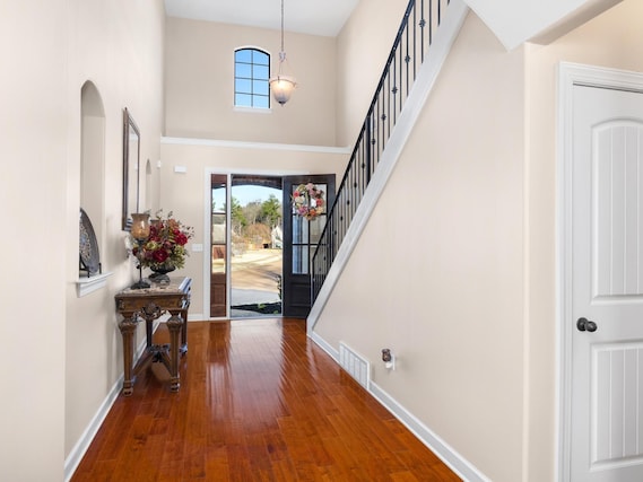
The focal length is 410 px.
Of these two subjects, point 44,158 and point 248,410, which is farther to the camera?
point 248,410

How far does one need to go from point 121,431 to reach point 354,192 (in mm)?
3008

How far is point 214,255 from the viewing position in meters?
6.64

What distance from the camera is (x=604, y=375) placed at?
1969 mm

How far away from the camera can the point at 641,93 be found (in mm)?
2020

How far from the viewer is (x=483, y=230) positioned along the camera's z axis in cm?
216

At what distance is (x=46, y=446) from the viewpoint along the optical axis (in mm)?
1722

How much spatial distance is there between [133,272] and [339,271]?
2.15 m

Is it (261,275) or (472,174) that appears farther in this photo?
(261,275)

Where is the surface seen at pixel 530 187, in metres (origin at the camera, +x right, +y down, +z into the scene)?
(0.94, -0.24, 1.86)

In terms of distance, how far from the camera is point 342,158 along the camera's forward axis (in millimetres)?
6976

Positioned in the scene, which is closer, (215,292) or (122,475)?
(122,475)

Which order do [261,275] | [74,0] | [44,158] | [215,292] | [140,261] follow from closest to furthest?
[44,158] < [74,0] < [140,261] < [215,292] < [261,275]

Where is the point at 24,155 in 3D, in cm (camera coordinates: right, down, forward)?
(-108, -31, 148)

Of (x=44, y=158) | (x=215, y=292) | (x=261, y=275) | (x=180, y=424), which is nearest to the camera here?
(x=44, y=158)

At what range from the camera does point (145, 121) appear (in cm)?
469

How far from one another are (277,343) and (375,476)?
9.88 ft

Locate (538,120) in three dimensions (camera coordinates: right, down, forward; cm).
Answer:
(97, -54, 187)

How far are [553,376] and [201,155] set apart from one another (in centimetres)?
579

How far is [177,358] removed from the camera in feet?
11.8

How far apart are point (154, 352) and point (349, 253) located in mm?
2089

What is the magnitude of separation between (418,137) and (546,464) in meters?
1.97

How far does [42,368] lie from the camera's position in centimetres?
164
